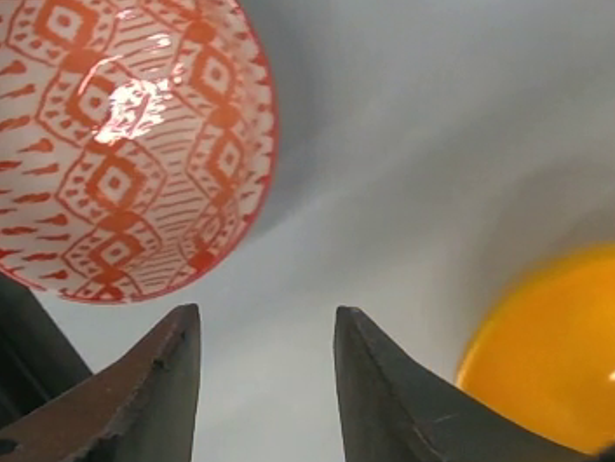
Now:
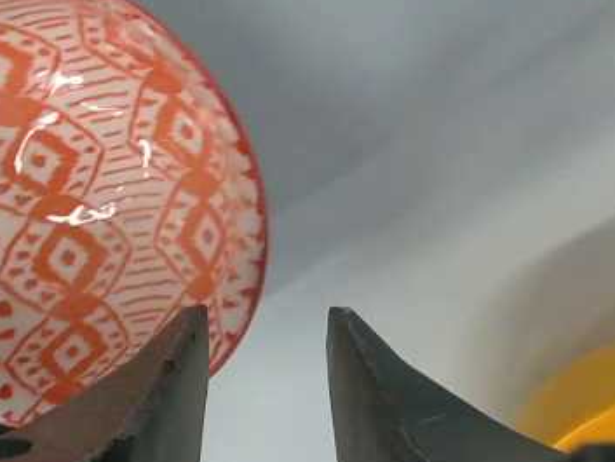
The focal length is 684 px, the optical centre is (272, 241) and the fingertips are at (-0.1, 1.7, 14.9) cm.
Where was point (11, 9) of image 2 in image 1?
out of view
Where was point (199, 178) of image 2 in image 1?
[224, 113]
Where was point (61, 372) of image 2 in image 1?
[107, 264]
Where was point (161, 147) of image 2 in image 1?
[195, 89]
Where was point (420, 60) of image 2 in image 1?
[403, 22]
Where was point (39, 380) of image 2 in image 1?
[88, 269]
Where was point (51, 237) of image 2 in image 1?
[101, 166]
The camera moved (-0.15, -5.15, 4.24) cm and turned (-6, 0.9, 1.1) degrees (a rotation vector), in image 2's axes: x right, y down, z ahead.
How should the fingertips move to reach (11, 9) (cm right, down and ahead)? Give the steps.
Match in image 1: out of view, so can't triangulate
Depth: about 16.2 cm
Right of the camera: about -6.3 cm
Down from the camera: about -5.6 cm
Offset = (right, down, depth) - fingertips = (-6.3, -5.6, 16.2) - (-0.1, 1.7, 14.9) = (-6.2, -7.3, 1.3) cm
Between the fingers? no
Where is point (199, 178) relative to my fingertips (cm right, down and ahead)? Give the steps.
Match in image 1: (224, 113)
Lens distortion: small
With the camera's turn undone = (224, 113) rotated by (6, -0.9, -1.1) degrees = (209, 38)
Parallax in y = 38 - 178 = -140 px
Pixels from centre = 38 - 241 = -203 px
Depth = (focal length * move down - pixels from centre * move ahead) / parallax = (684 * (-5.15) - (-203) * 4.24) / (-140) = (-3522.6 - (-860.72)) / (-140) = -2661.88 / (-140) = 19.0 cm
Right of the camera = (x - centre x) * depth / focal length = (199 - 272) * 19.0 / 684 = -2.0 cm
Down from the camera = (y - centre y) * depth / focal length = (178 - 241) * 19.0 / 684 = -1.8 cm
Offset = (right, down, depth) - fingertips = (-2.0, -1.8, 19.0) - (-0.1, 1.7, 14.9) = (-1.9, -3.5, 4.1) cm
Between the fingers? no
